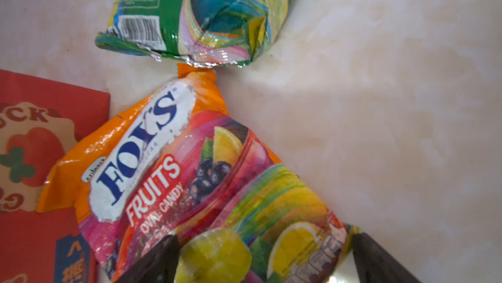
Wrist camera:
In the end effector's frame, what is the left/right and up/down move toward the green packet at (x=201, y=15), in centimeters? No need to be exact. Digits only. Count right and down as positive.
[-3, -10]
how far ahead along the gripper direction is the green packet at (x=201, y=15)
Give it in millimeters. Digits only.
63
